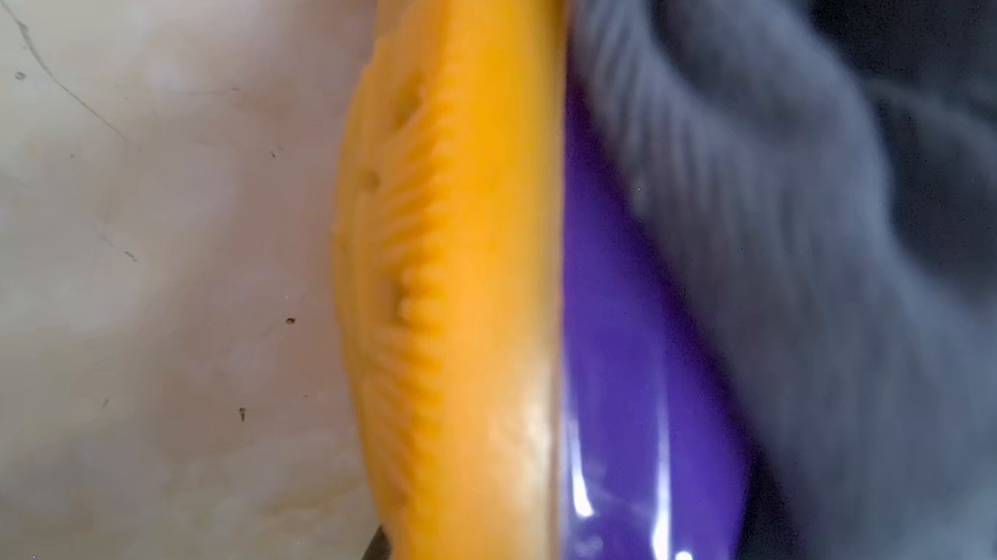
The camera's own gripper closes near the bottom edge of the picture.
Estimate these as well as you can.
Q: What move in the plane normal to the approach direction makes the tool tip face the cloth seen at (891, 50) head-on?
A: 5.0cm to the right and 8.5cm up, then it's aligned.
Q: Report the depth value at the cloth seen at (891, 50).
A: Looks like 5.6cm.
